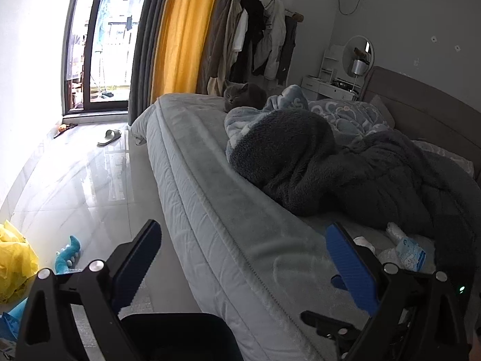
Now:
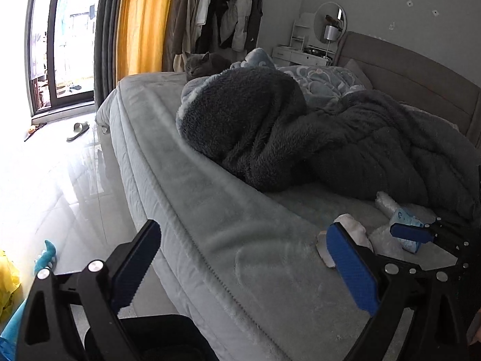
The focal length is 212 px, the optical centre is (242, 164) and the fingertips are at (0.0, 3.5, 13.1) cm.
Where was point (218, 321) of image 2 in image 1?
[254, 313]
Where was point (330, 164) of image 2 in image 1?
[351, 197]
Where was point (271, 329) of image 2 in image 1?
[299, 319]
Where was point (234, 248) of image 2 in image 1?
[272, 256]
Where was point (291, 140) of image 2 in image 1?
[324, 175]
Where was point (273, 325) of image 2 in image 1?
[300, 316]
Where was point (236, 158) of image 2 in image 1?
[277, 186]
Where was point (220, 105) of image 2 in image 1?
[268, 141]
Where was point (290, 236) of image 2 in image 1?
[316, 251]
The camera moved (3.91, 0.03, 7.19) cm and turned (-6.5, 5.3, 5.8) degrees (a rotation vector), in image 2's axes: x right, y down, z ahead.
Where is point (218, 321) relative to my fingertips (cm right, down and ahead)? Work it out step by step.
Match in image 1: (254, 313)
Lens distortion: significant, but it mostly cancels in the depth
Corrected for the turn = (254, 313) rotated by (6.5, -5.3, -5.8) degrees = (247, 278)
Parallax in y = 278 - 321 = -43 px
Pixels from centre = 278 - 164 = 114 px
Depth = (focal length × move down - pixels from centre × move ahead) / parallax = (212 × 0.03 - 114 × 7.19) / (-43) = (6.36 - 819.66) / (-43) = -813.3 / (-43) = 18.9 cm
Right of the camera ≈ -2.7 cm
Down from the camera ≈ 17.8 cm
Offset = (right, down, depth) - fingertips = (-2.7, 17.8, 18.9) - (0.0, 3.5, 13.1) = (-2.7, 14.3, 5.8) cm
Is that point where the fingertips would close? no
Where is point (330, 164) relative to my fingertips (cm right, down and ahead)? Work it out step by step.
Match in image 1: (351, 197)
Lens distortion: too large to triangulate
Estimated depth ≈ 30.6 cm
Right of the camera ≈ 13.4 cm
Down from the camera ≈ 0.1 cm
Offset = (right, down, depth) - fingertips = (13.4, 0.1, 30.6) - (0.0, 3.5, 13.1) = (13.4, -3.4, 17.5) cm
Is that point where the fingertips would close? no
